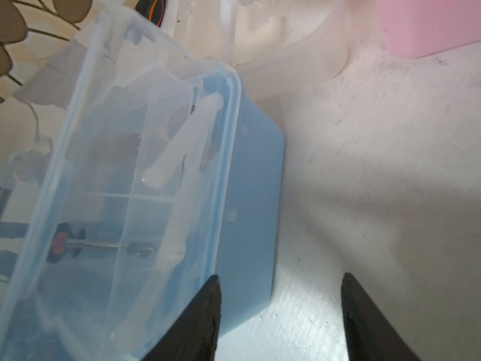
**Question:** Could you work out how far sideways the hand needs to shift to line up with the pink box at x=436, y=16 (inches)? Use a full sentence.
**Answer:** Centering the tool tip on the pink box at x=436, y=16 calls for a sideways translation of 3.3 in to the right.

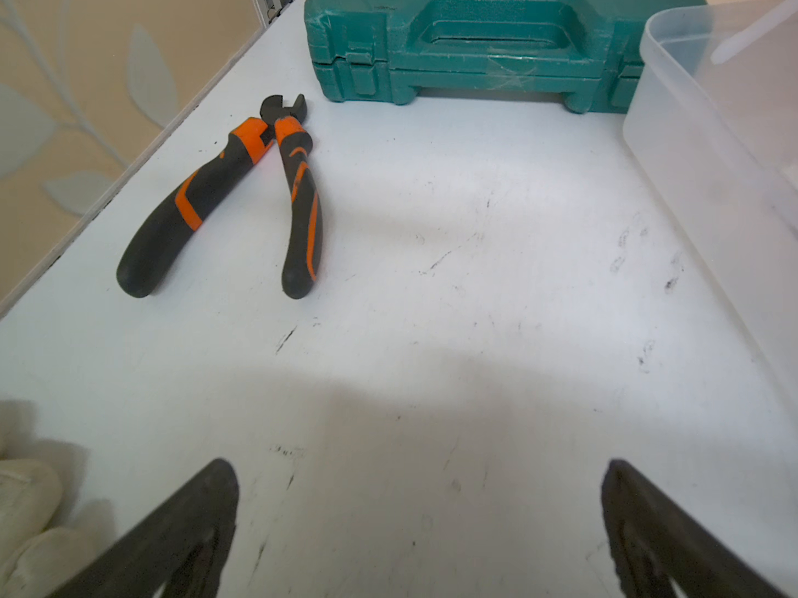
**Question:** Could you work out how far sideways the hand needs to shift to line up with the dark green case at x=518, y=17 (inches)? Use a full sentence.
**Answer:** Centering the tool tip on the dark green case at x=518, y=17 calls for a sideways translation of 2.5 in to the right.

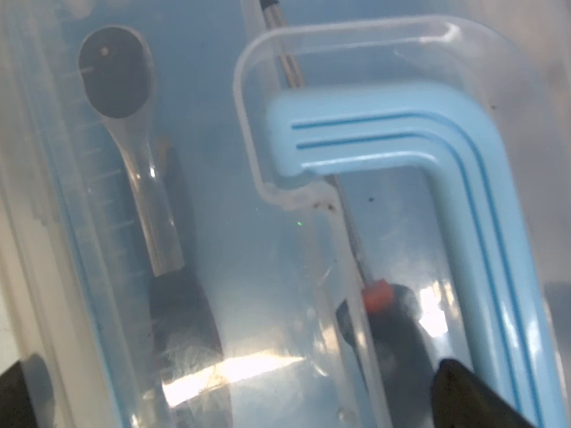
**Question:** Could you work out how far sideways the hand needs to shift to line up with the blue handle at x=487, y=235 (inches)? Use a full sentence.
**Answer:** Centering the tool tip on the blue handle at x=487, y=235 calls for a sideways translation of 2.0 in to the right.

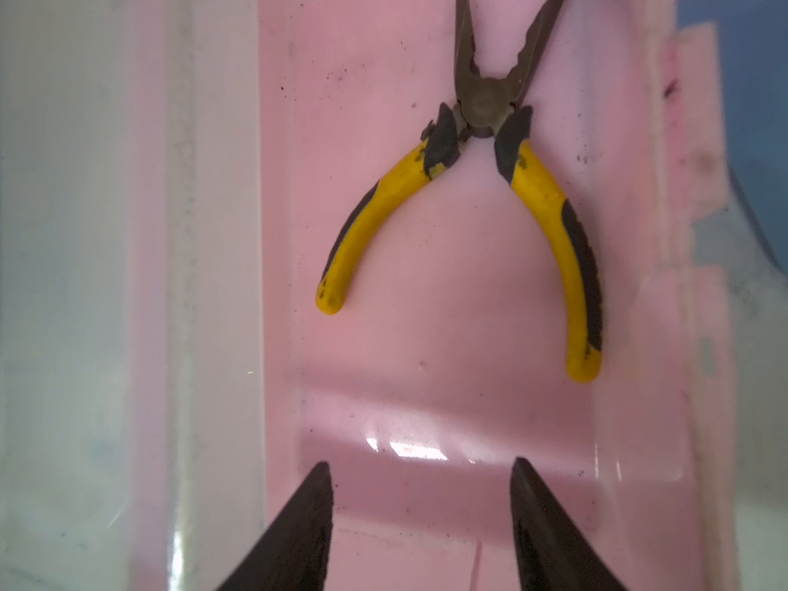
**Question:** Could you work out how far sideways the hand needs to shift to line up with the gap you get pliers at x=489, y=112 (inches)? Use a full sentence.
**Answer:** Centering the tool tip on the gap you get pliers at x=489, y=112 calls for a sideways translation of 1.2 in to the right.

